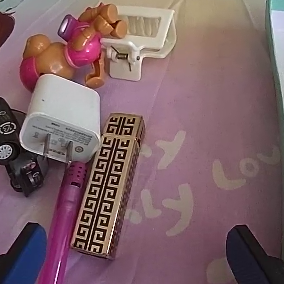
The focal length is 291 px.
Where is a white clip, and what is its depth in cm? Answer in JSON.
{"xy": [139, 37], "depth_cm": 17.9}
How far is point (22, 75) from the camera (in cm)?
17.8
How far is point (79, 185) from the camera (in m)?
0.15
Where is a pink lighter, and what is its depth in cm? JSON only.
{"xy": [58, 240], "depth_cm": 13.4}
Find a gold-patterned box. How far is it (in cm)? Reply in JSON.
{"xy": [108, 188], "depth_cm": 14.5}
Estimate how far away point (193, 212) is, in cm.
14.2
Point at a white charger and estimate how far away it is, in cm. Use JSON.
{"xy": [61, 118], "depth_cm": 14.1}
